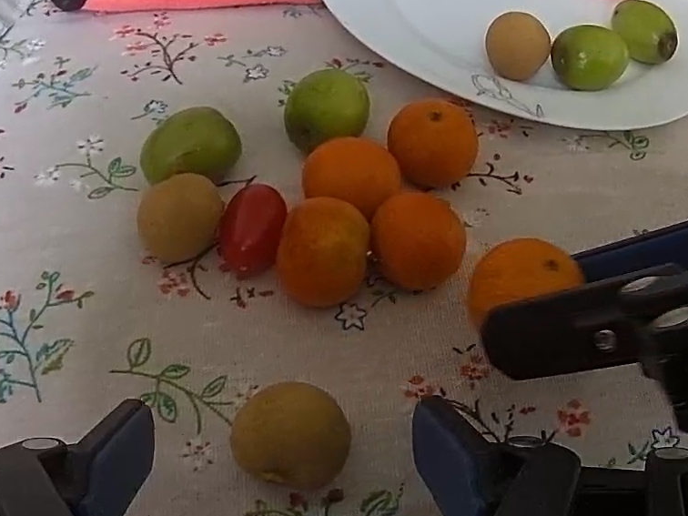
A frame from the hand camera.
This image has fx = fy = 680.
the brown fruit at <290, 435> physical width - 30 millimetres
